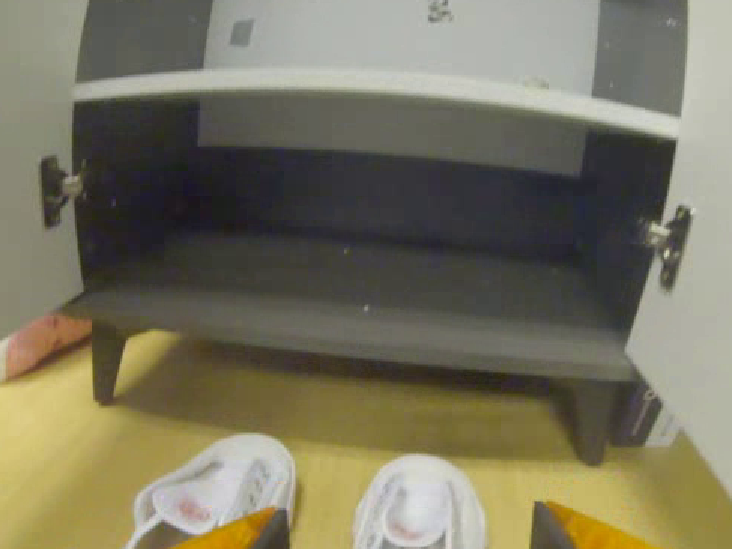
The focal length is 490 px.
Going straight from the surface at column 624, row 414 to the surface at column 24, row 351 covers 0.602 meters.
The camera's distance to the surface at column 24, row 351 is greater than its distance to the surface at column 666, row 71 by 0.101 meters.
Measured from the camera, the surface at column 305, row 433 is 0.388 meters away.
